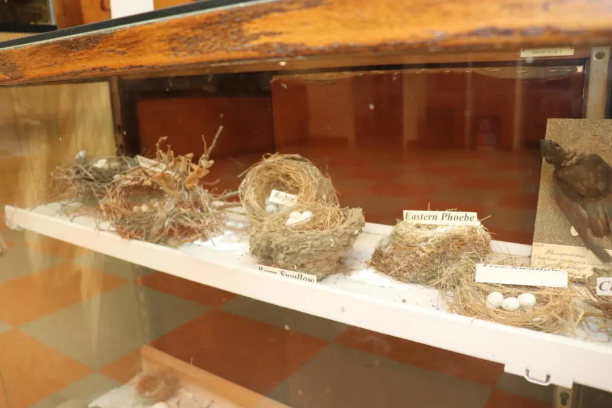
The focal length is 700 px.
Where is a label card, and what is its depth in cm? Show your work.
Pixel: (520, 276)
Opposite edges: (476, 272), (566, 279)
Size in pixels = √((566 − 476)² + (279 − 272)²) = 90 px
True size ≈ 9.8 cm
Depth = focal length × true size / size in pixels = 700 × 9.8 / 90 = 76.2 cm
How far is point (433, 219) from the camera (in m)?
0.859
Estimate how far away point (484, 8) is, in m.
0.529
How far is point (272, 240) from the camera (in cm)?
81.9
